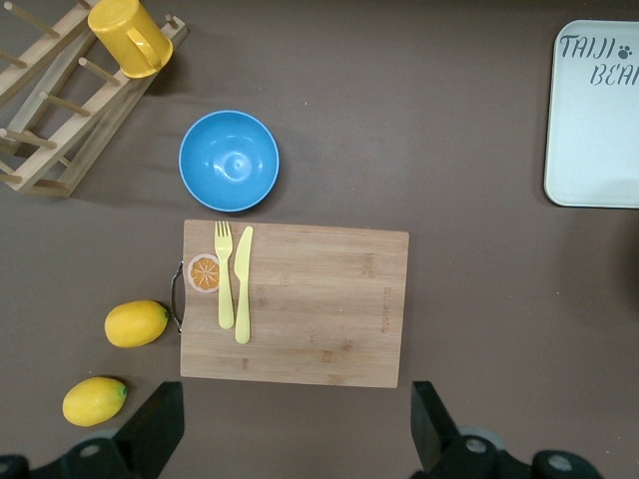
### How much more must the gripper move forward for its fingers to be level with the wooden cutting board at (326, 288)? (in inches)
16.0 in.

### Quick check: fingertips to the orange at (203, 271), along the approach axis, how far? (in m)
0.400 m.

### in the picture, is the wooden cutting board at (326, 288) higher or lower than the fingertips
Higher.

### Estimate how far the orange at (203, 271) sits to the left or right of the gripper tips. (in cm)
16.5 cm left.

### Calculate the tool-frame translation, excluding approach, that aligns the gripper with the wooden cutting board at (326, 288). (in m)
0.016 m right, 0.040 m down.

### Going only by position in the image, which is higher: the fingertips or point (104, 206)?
Point (104, 206).

